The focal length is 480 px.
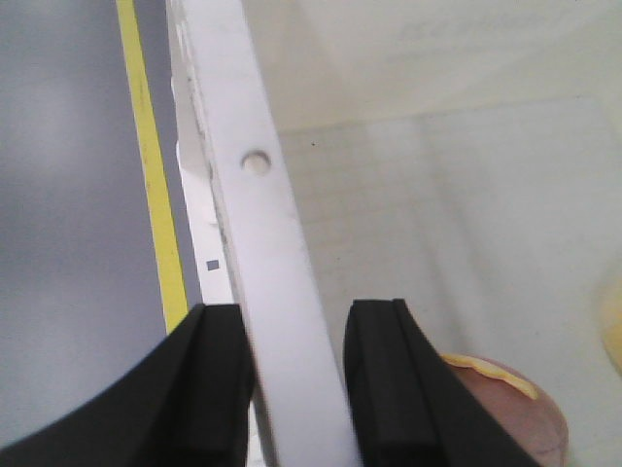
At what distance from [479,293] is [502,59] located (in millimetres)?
166

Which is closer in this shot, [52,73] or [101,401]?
[101,401]

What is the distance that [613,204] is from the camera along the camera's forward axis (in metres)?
0.393

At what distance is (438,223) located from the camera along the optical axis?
358 mm

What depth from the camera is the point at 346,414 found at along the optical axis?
9.8cm

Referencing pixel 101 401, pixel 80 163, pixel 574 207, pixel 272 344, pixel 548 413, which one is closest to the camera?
pixel 101 401

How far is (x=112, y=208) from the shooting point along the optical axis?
125.1cm

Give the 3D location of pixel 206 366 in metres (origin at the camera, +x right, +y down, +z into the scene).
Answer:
(-0.018, 0.030, 0.094)

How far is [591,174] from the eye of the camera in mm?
397

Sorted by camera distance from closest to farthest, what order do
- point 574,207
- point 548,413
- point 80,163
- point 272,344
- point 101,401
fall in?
point 101,401 < point 272,344 < point 548,413 < point 574,207 < point 80,163

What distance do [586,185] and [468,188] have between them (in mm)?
104

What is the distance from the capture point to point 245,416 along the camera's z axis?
9.3 cm

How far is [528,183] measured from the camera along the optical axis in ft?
1.259

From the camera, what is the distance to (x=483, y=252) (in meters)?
0.355

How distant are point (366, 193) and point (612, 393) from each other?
8.72 inches

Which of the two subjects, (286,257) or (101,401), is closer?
(101,401)

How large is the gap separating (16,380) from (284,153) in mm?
1041

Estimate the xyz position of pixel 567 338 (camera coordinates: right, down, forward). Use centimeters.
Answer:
(19.0, 9.0, 34.4)

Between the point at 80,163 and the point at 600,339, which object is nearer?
the point at 600,339

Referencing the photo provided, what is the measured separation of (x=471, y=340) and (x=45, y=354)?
3.468ft

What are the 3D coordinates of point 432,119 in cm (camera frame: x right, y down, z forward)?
(10.8, -7.5, 39.1)

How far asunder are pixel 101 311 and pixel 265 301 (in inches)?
45.45

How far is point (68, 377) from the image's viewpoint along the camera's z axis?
43.34 inches
